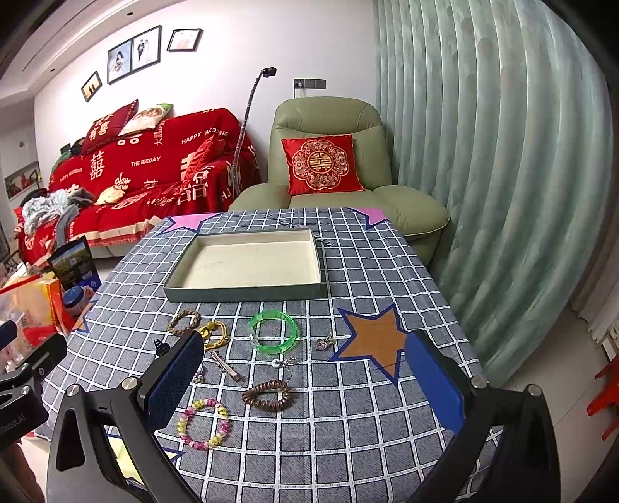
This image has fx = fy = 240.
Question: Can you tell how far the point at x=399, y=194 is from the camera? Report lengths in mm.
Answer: The depth of the point at x=399, y=194 is 1090mm.

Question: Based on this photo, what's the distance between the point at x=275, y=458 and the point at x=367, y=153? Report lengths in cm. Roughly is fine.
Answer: The distance separating the point at x=275, y=458 and the point at x=367, y=153 is roughly 150cm.

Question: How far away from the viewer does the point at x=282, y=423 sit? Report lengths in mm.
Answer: The range from the camera to the point at x=282, y=423 is 236mm.

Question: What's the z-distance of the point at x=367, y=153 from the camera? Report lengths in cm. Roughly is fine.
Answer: Along the camera's viewing axis, the point at x=367, y=153 is 132cm out.

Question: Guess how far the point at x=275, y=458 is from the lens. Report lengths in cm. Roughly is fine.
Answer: The depth of the point at x=275, y=458 is 20cm.

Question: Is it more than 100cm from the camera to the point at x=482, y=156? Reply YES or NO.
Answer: NO

